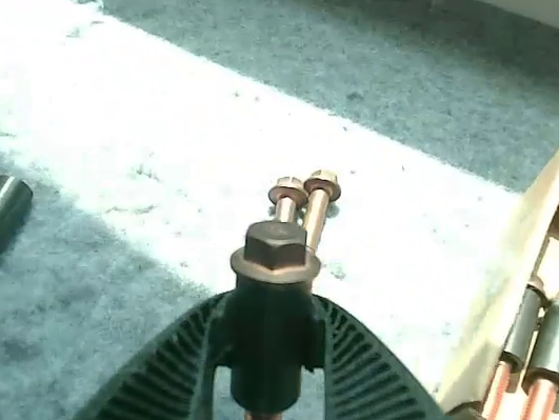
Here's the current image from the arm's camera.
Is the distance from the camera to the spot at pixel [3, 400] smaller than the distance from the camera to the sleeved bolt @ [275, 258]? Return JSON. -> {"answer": false}
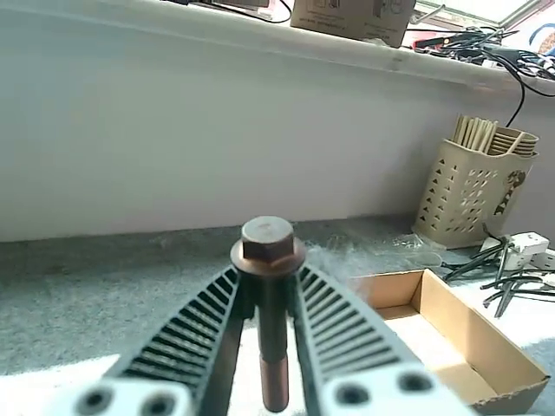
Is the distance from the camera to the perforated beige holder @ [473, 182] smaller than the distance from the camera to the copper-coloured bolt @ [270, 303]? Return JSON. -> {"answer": false}
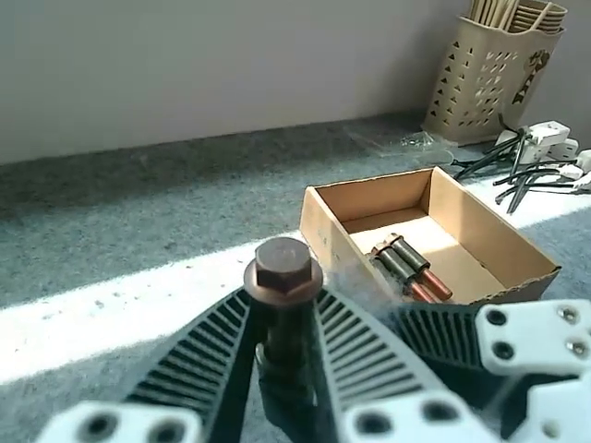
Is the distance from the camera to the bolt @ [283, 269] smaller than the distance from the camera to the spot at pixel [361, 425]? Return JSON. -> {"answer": false}
